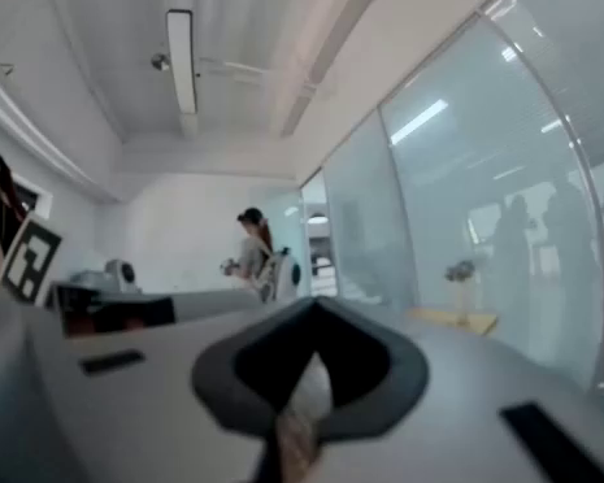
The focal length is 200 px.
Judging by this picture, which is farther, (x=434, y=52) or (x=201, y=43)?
(x=201, y=43)

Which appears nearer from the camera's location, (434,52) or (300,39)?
(434,52)

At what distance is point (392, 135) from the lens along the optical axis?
127.8cm

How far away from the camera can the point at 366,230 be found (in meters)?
1.696

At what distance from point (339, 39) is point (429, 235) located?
2.382 metres

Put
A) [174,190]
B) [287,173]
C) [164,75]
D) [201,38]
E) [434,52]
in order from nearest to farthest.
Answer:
[434,52] < [201,38] < [164,75] < [174,190] < [287,173]

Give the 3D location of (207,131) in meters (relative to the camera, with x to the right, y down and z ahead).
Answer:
(-1.687, -1.837, 2.863)

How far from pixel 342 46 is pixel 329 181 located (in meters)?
1.732

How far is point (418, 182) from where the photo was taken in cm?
114.0

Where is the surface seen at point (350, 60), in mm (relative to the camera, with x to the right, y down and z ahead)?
(525, -1977, 1543)

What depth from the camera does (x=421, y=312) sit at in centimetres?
113.7

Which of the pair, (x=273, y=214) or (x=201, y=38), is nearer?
(x=201, y=38)

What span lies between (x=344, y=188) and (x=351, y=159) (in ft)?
1.054

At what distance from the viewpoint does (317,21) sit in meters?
1.188

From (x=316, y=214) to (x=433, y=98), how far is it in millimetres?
2900

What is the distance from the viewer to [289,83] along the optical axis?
6.660ft

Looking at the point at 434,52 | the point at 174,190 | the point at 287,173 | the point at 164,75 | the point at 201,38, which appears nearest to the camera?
the point at 434,52

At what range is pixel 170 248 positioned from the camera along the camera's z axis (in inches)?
98.01

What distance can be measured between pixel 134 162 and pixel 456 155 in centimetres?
395.2

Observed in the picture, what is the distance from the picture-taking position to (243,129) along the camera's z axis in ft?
10.008

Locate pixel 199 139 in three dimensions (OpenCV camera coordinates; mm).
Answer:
(-1775, -1655, 2806)

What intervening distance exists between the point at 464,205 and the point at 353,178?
3.614ft

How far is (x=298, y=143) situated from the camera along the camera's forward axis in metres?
3.118
